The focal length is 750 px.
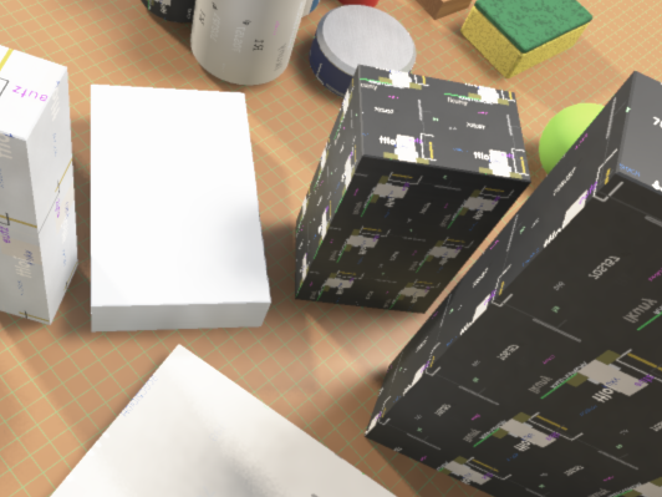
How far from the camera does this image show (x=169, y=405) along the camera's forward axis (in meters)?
0.436

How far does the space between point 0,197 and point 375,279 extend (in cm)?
23.5

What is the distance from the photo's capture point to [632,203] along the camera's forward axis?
25.2cm

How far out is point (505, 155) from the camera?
16.05 inches

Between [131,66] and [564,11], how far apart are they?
15.50 inches

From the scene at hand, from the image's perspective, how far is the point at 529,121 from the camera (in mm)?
666

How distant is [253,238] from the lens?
0.486m

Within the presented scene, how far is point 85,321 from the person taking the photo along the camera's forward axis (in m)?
0.466

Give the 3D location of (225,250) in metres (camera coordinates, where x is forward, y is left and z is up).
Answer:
(0.476, 0.067, -0.002)

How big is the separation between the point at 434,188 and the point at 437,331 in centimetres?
7.7

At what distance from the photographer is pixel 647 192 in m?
0.246

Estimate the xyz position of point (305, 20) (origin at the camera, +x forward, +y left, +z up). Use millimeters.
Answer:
(660, 22, 199)

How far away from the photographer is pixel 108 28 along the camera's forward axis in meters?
0.597

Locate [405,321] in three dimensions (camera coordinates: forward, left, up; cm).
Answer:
(52.6, -5.2, -5.1)

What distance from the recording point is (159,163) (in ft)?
1.632
